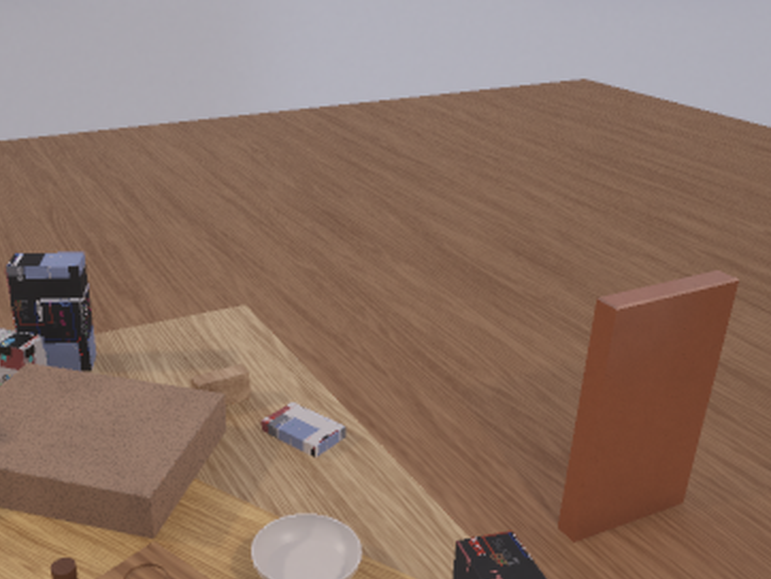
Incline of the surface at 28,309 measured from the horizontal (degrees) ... 90
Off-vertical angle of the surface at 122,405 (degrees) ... 90
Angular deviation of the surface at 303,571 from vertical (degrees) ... 90
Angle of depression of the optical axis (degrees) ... 24
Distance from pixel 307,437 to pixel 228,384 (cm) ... 11.1
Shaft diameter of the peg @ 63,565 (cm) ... 1.7
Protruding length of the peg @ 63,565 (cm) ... 4.6
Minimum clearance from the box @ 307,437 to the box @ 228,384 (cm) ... 4.9
